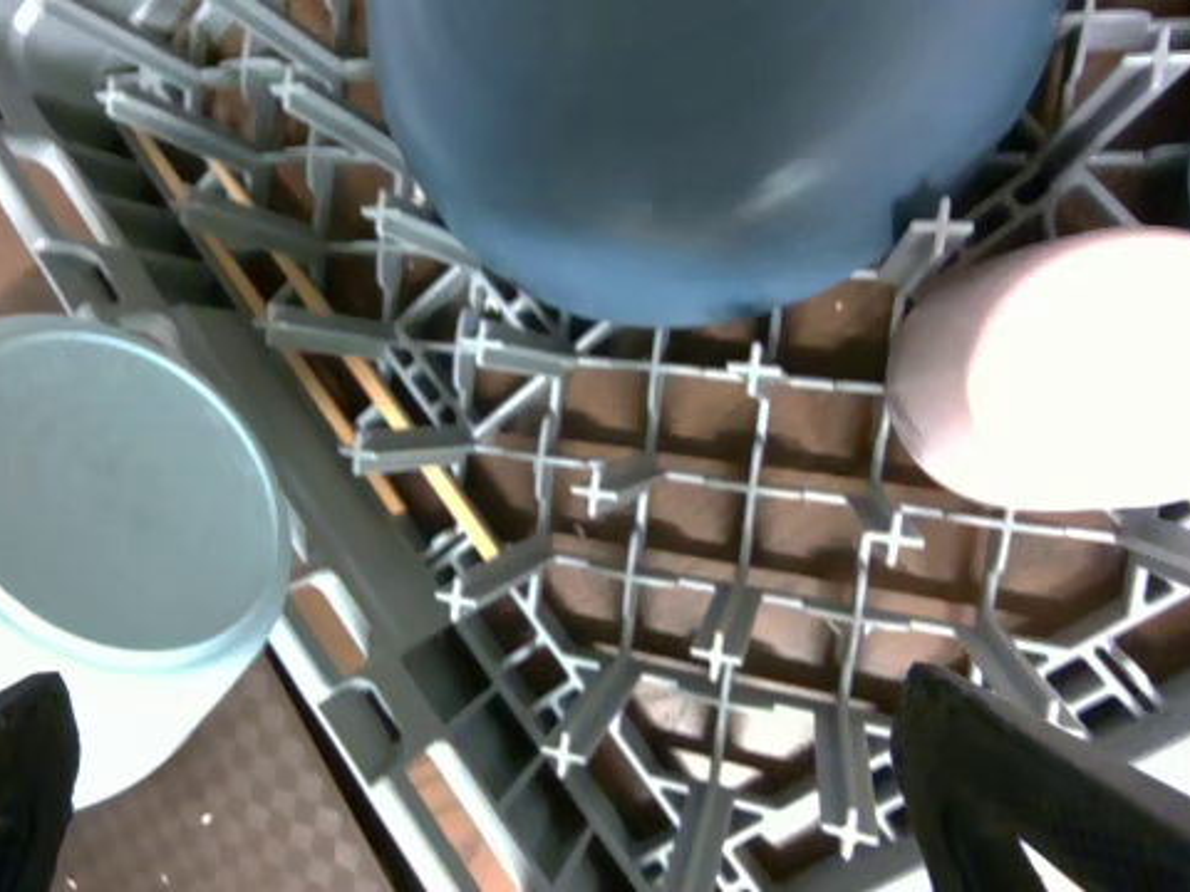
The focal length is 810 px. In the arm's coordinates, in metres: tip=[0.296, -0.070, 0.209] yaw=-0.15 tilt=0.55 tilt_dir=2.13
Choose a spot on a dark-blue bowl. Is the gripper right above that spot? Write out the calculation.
Dark-blue bowl: pixel (678, 157)
Going straight down, the gripper lands at: (708, 527)
Offset right in the picture ≈ 0.003 m
Offset up in the picture ≈ 0.106 m
Picture right, in the arm's axes = (cos(yaw), sin(yaw)) = (cos(-0.15), sin(-0.15)) = (0.989, -0.149)
Picture up, in the arm's axes = (-sin(yaw), cos(yaw)) = (0.149, 0.989)
Move = offset right × picture right + offset up × picture up = 0.003 × (0.989, -0.149) + 0.106 × (0.149, 0.989) = (0.019, 0.104) m
Target = tip + move = (0.296, -0.070) + (0.019, 0.104) = (0.315, 0.034) m
Distance to move = √(0.019² + 0.104²) = 0.106 m
Lined up (within 0.02 m)? 0.106 ≥ 0.02, so no
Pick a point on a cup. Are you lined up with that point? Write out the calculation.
Cup: pixel (1084, 375)
Going straight down, the gripper lands at: (708, 527)
Offset right in the picture ≈ 0.086 m
Offset up in the picture ≈ 0.047 m
Picture right, in the arm's axes = (cos(yaw), sin(yaw)) = (cos(-0.15), sin(-0.15)) = (0.989, -0.149)
Picture up, in the arm's axes = (-sin(yaw), cos(yaw)) = (0.149, 0.989)
Move = offset right × picture right + offset up × picture up = 0.086 × (0.989, -0.149) + 0.047 × (0.149, 0.989) = (0.092, 0.034) m
Target = tip + move = (0.296, -0.070) + (0.092, 0.034) = (0.388, -0.036) m
Distance to move = √(0.092² + 0.034²) = 0.098 m
Lined up (within 0.02 m)? 0.098 ≥ 0.02, so no
